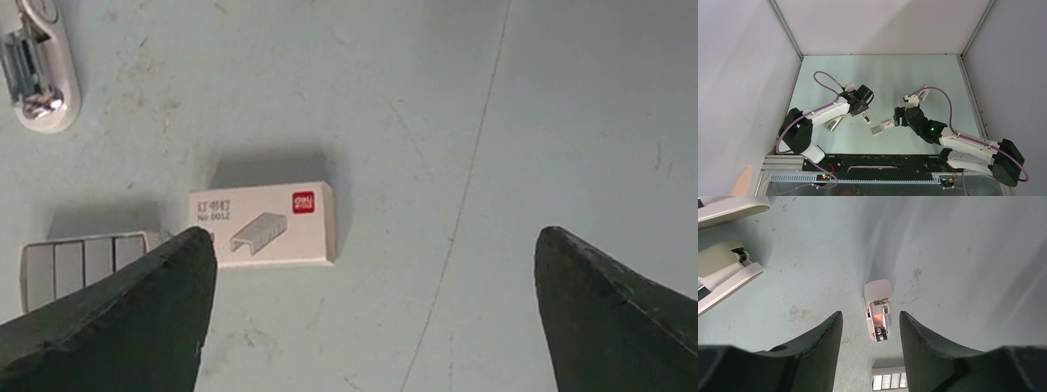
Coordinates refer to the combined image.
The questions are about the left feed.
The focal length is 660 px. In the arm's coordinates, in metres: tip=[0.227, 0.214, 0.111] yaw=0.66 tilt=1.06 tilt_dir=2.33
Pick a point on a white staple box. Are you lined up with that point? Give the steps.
White staple box: pixel (264, 223)
Going straight down, the gripper lands at: (424, 254)
Offset right in the image ≈ -0.058 m
Offset up in the image ≈ 0.012 m
Image right, in the arm's axes = (cos(yaw), sin(yaw)) = (cos(0.66), sin(0.66)) = (0.790, 0.613)
Image up, in the arm's axes = (-sin(yaw), cos(yaw)) = (-0.613, 0.790)
Move = offset right × image right + offset up × image up = -0.058 × (0.790, 0.613) + 0.012 × (-0.613, 0.790) = (-0.053, -0.026) m
Goal = tip + move = (0.227, 0.214) + (-0.053, -0.026) = (0.174, 0.188) m
Distance to move = √((-0.053)² + (-0.026)²) = 0.059 m
Lined up (within 0.02 m)? 0.059 ≥ 0.02, so no
